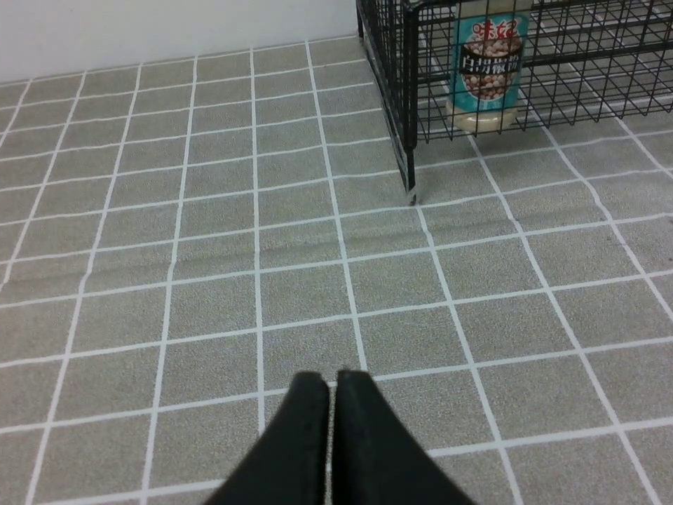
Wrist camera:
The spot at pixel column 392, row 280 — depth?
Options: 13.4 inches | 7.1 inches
13.4 inches
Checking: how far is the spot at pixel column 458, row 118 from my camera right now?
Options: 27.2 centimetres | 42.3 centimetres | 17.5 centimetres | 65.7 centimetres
42.3 centimetres
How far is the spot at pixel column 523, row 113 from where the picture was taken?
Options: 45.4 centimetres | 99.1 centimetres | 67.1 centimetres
45.4 centimetres
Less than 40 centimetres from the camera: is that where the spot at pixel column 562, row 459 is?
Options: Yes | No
Yes
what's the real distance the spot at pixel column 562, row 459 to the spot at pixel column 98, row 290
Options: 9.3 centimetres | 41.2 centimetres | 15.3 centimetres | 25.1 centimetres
25.1 centimetres
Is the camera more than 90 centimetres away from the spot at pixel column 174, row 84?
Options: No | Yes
No
